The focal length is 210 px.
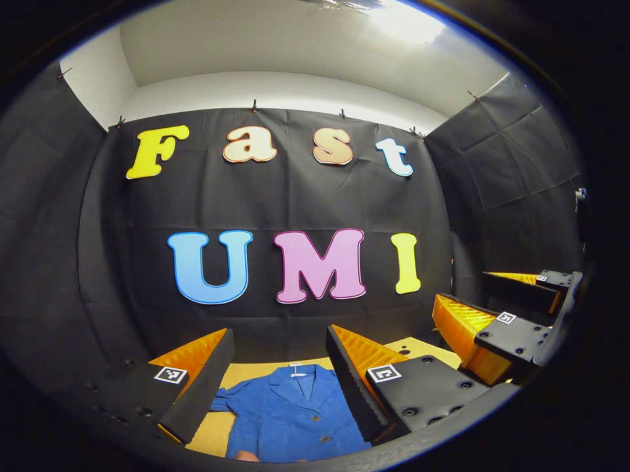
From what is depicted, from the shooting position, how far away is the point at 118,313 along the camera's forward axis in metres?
0.553

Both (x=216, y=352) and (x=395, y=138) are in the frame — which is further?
(x=395, y=138)

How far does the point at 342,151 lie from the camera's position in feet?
3.292

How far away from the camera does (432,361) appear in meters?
0.072

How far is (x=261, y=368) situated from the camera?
691 millimetres

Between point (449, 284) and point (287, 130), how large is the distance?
1.331 meters

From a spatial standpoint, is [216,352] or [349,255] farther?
[349,255]

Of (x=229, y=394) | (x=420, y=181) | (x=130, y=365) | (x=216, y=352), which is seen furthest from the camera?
(x=420, y=181)

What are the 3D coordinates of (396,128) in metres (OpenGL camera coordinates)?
(0.592, 0.827, -1.195)

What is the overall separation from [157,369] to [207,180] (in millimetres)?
880

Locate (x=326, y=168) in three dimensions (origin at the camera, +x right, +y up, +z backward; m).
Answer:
(0.064, 0.362, -0.955)

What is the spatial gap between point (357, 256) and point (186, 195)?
2.600 feet

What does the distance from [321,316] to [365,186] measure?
713mm

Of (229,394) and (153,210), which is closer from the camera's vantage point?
(229,394)

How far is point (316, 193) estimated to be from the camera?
0.915 m

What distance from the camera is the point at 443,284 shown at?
1.045m

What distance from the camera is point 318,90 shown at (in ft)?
4.311

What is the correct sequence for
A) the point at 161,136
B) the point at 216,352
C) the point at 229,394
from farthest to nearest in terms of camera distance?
the point at 161,136 > the point at 229,394 > the point at 216,352

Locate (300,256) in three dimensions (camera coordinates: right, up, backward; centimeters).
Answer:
(-5.6, -9.4, -84.0)

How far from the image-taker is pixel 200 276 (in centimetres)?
70.7

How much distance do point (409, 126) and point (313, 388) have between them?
82.34 inches

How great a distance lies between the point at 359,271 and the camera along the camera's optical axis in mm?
904

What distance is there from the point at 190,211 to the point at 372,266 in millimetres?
829
